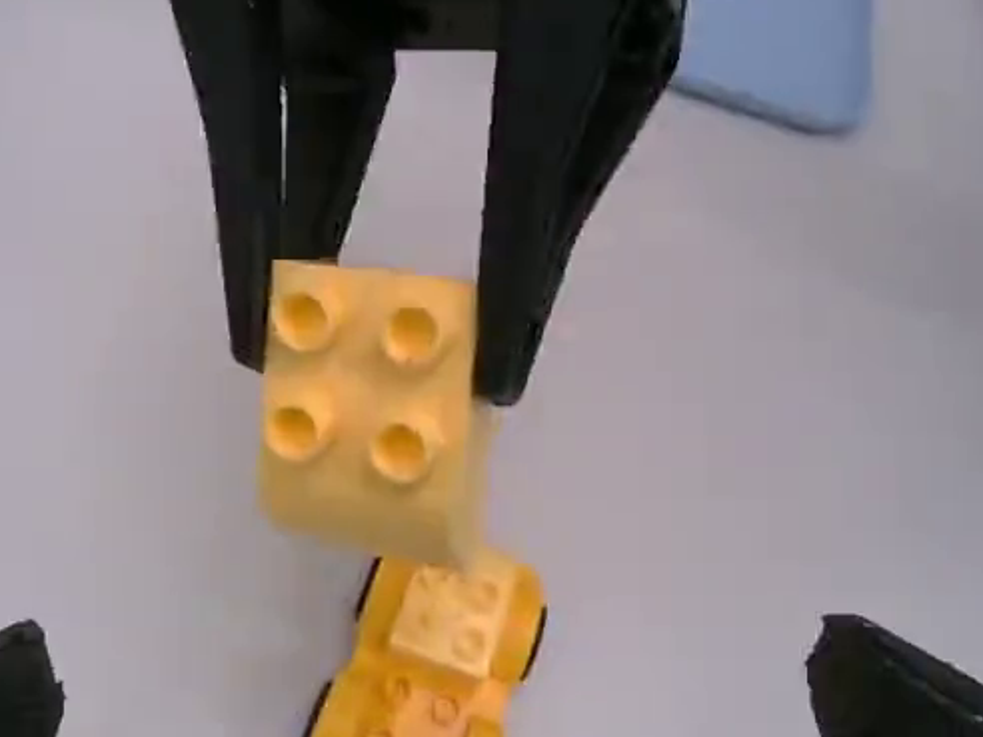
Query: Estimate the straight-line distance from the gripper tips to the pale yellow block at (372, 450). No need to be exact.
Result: 29 millimeters
